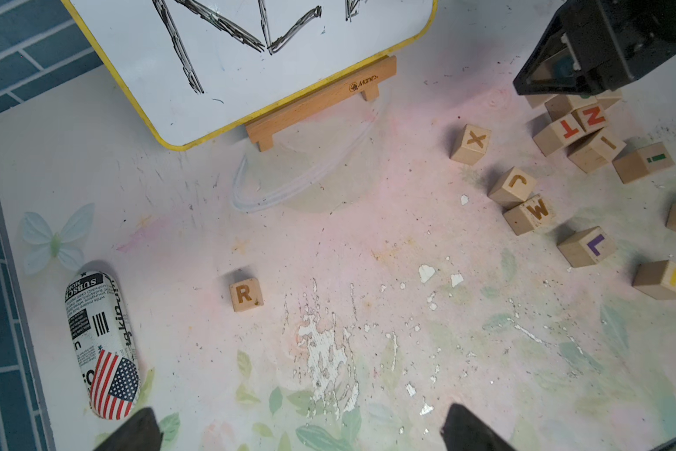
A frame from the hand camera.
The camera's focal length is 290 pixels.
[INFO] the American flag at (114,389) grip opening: 49 mm.
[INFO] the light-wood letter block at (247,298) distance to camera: 329 mm.
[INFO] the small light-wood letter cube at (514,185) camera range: 331 mm.
